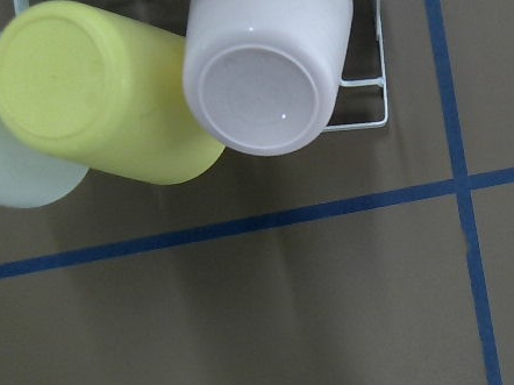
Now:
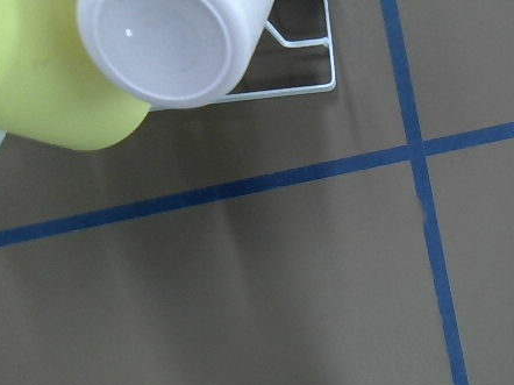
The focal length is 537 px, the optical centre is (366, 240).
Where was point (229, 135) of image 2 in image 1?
[285, 166]
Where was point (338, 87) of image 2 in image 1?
[390, 124]
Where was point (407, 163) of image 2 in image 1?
[453, 196]
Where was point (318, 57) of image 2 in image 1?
[371, 95]
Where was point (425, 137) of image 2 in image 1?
[470, 172]
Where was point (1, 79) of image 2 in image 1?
[114, 131]
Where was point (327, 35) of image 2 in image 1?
[381, 76]
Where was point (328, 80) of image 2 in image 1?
[381, 117]
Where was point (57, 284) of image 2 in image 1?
[119, 302]
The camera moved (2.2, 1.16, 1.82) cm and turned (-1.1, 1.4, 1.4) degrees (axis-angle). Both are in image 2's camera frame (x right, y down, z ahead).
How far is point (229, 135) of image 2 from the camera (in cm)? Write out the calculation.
Match in image 1: (285, 166)
Lens distortion: small
With the camera's turn undone = (285, 166) rotated by (1.1, -1.4, -1.4) degrees = (269, 157)
Parallax in x = 269 − 229 = 40 px
Pixels from centre = 269 − 366 = -97 px
Depth = (focal length × move right − pixels from centre × move ahead) / parallax = (537 × 2.2 − (-97) × 1.82) / 40 = (1181.4 − (-176.54)) / 40 = 1357.94 / 40 = 33.9 cm
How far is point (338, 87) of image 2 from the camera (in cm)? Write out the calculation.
Match in image 1: (390, 124)
Lens distortion: small
With the camera's turn undone = (390, 124) rotated by (1.1, -1.4, -1.4) degrees = (374, 113)
Parallax in x = 374 − 338 = 36 px
Pixels from centre = 374 − 366 = 8 px
Depth = (focal length × move right − pixels from centre × move ahead) / parallax = (537 × 2.2 − 8 × 1.82) / 36 = (1181.4 − 14.56) / 36 = 1166.84 / 36 = 32.4 cm
